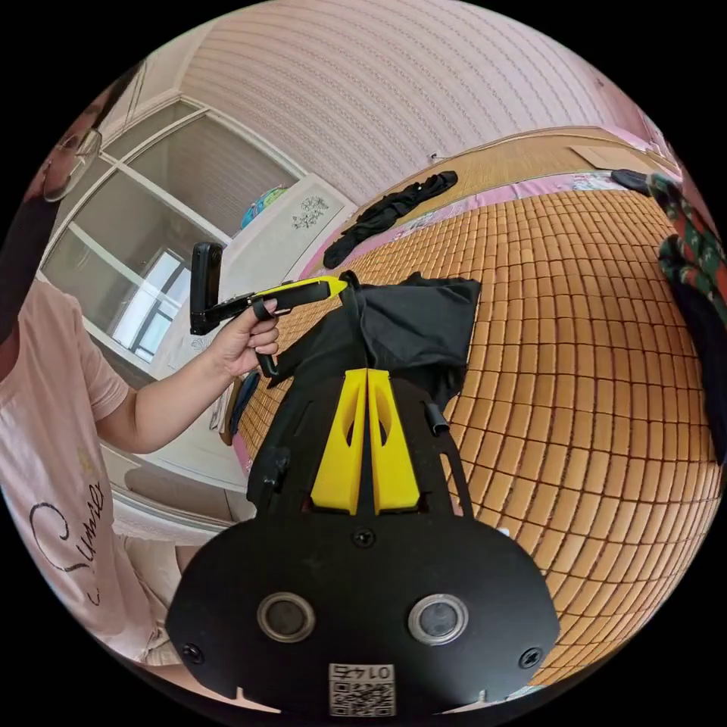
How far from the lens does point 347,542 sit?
1.67 inches

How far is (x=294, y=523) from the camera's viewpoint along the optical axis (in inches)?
1.80

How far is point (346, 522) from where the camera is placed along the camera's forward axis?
0.047 meters

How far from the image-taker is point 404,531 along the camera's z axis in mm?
45
